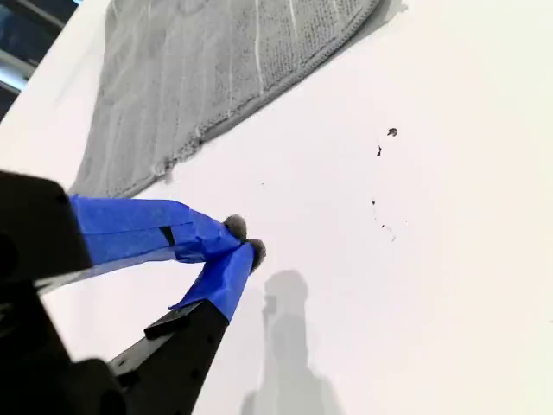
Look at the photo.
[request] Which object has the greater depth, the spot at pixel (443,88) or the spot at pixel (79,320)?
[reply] I'd go with the spot at pixel (79,320).
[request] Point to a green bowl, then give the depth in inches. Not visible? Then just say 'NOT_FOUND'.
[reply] NOT_FOUND
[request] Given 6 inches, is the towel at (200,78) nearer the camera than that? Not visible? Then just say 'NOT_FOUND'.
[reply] No.
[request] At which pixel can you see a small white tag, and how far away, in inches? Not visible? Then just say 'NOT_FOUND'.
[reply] NOT_FOUND
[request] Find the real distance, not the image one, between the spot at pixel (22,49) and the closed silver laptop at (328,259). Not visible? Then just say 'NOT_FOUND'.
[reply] NOT_FOUND
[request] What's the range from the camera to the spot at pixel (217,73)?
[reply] It's about 8.9 inches away.
